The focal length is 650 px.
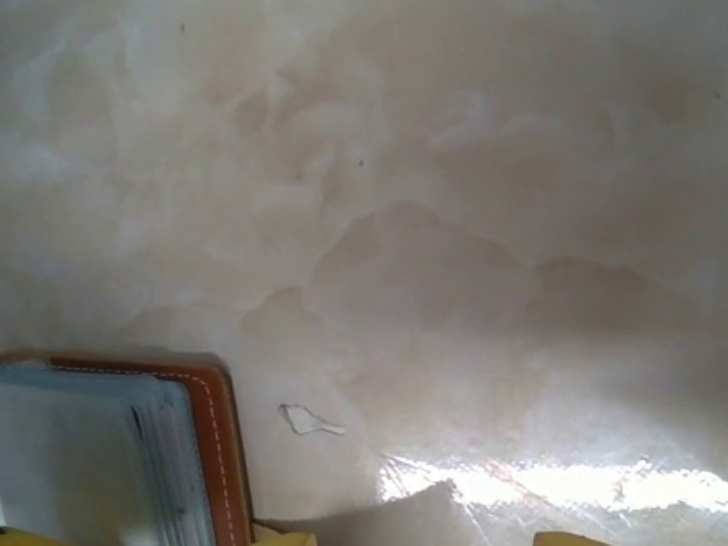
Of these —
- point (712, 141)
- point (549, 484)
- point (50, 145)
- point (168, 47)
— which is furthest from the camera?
point (50, 145)

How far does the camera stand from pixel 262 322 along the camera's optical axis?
0.483 feet

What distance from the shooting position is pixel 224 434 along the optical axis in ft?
0.507

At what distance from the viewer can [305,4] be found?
0.128 meters

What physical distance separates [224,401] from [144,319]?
3.0cm

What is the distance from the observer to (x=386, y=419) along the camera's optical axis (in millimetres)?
137

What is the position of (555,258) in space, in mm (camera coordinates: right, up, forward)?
(34, 3, 114)

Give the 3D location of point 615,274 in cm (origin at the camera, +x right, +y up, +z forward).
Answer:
(4.4, 0.0, 10.9)

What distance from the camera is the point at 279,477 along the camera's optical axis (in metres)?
0.154

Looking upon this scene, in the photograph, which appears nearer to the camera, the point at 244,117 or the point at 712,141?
the point at 712,141

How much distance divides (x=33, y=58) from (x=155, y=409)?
0.088m

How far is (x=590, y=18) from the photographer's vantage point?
0.104 meters

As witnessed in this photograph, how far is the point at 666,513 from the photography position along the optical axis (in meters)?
0.112

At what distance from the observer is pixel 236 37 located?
5.37 inches

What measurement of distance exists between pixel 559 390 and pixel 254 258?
0.071 m

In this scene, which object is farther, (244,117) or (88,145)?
(88,145)

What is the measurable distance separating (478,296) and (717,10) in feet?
0.198
